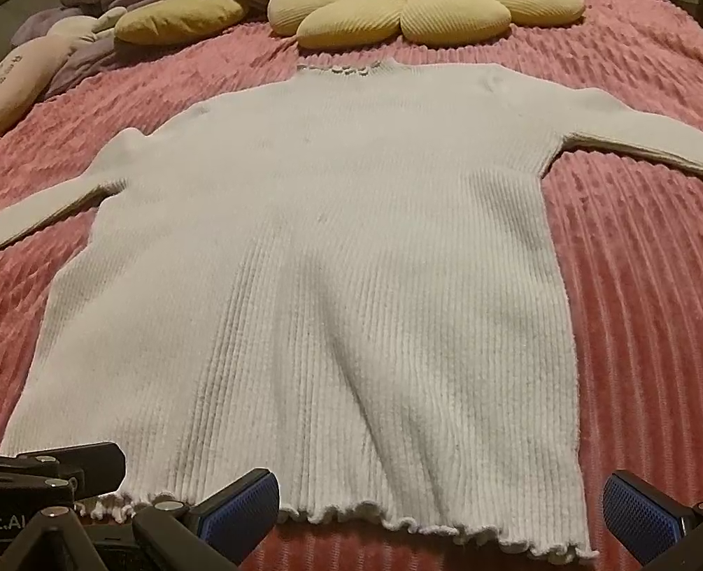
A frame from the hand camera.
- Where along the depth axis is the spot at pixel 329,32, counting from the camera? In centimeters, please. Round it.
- Depth: 70 cm.
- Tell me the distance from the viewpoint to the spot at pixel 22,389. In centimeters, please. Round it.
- 33 cm from the camera.
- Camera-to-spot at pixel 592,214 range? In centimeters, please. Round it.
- Maybe 33 cm.
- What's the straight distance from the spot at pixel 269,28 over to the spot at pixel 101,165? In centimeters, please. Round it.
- Around 53 cm.
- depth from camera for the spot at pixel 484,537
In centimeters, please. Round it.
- Approximately 20 cm.
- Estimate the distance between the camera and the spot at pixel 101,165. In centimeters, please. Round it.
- Close to 55 cm.
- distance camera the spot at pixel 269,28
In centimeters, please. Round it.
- It's about 92 cm away.
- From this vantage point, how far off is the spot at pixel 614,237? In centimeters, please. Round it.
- I'd estimate 31 cm.
